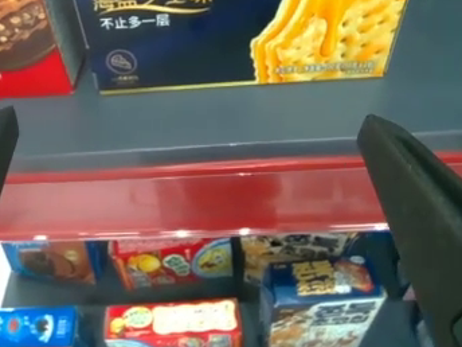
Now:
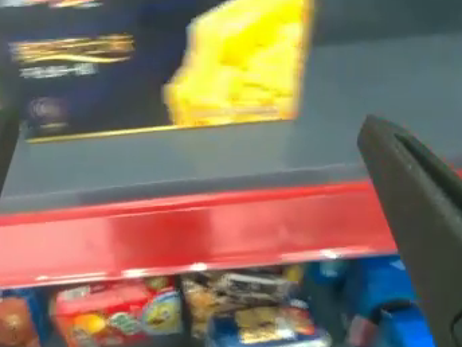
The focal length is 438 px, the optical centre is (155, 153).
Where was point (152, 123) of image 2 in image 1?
[231, 77]
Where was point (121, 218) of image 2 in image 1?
[199, 179]
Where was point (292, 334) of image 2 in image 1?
[348, 289]
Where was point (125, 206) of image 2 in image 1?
[203, 167]
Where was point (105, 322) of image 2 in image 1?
[159, 262]
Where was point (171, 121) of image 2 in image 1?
[253, 76]
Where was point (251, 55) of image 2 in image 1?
[350, 7]
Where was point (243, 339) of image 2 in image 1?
[300, 291]
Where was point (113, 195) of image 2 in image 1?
[191, 155]
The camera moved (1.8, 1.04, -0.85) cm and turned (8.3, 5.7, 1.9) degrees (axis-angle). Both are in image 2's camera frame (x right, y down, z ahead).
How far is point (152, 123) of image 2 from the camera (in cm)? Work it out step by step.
Same point in image 1: (231, 77)
Lens distortion: small
Corrected for the turn = (231, 77) rotated by (-8.3, -5.7, -1.9) degrees = (184, 140)
Shift in x = 184 - 152 = 32 px
Pixels from centre = 184 - 155 = 29 px
Depth = (focal length · move right - pixels from centre · move ahead) / shift = (438 · 1.8 - 29 · (-0.85)) / 32 = (788.4 - (-24.65)) / 32 = 813.05 / 32 = 25.4 cm
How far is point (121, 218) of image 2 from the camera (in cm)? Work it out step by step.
Same point in image 1: (199, 179)
Lens distortion: small
Corrected for the turn = (199, 179) rotated by (-8.3, -5.7, -1.9) degrees = (158, 243)
Shift in x = 158 - 121 = 37 px
Pixels from centre = 158 - 155 = 3 px
Depth = (focal length · move right - pixels from centre · move ahead) / shift = (438 · 1.8 - 3 · (-0.85)) / 37 = (788.4 - (-2.55)) / 37 = 790.95 / 37 = 21.4 cm
